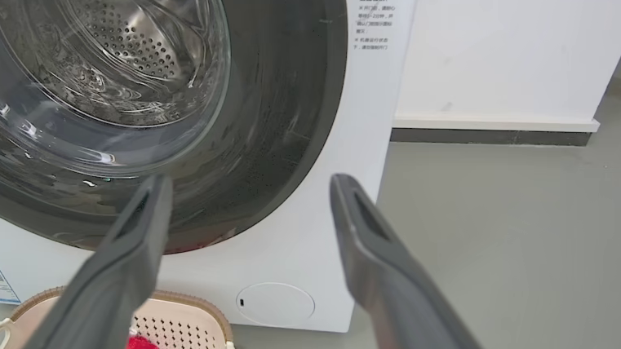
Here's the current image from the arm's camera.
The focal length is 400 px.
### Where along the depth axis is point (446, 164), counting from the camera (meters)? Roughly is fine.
~1.05 meters

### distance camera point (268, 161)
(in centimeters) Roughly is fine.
~39 centimeters

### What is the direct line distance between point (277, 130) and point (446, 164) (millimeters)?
~770 millimeters

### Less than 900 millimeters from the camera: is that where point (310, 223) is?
yep

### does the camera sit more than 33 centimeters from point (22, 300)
yep

